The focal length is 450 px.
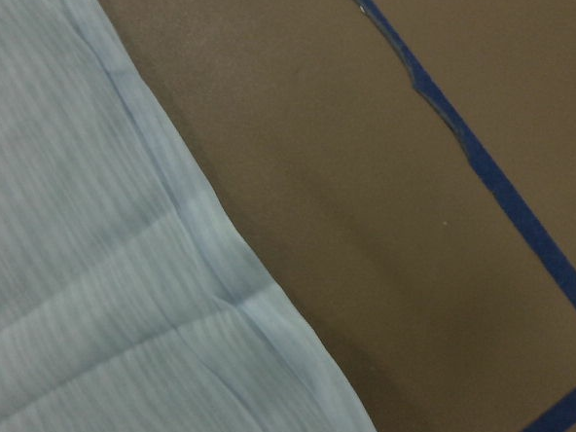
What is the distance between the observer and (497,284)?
182 millimetres

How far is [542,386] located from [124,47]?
0.729ft

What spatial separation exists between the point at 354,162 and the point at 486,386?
0.103 metres

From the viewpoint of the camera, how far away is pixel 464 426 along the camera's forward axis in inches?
6.71

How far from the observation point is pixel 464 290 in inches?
7.11

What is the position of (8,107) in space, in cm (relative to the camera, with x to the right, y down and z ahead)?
(-11.6, -4.5, 18.7)

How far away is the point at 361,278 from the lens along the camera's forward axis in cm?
18.0

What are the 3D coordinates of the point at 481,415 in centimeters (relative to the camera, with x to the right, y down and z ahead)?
(7.4, 7.7, 17.1)

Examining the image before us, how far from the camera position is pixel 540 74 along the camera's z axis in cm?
20.0

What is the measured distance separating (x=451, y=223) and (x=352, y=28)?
9.7 centimetres

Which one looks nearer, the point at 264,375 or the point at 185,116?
the point at 264,375

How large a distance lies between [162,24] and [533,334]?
203 millimetres

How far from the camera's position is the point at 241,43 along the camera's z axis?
19.9cm

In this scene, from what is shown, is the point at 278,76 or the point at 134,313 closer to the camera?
the point at 134,313

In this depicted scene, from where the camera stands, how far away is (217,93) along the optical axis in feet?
0.636

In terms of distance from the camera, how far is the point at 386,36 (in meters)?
0.202

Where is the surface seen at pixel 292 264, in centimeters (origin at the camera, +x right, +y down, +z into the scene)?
(0.2, 1.9, 18.0)

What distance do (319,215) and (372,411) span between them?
7.8 cm

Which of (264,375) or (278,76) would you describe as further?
(278,76)

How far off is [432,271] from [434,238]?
14 mm

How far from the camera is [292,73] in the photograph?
0.647ft
